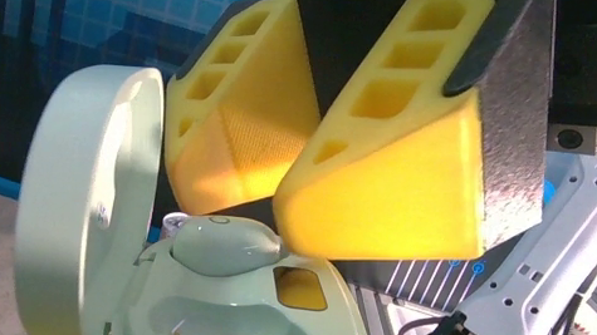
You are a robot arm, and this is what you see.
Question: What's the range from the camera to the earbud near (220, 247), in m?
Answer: 0.091 m

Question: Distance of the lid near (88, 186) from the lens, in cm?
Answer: 6.4 cm

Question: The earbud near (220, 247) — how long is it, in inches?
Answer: 0.8 in

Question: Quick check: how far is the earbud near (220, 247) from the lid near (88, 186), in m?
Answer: 0.034 m

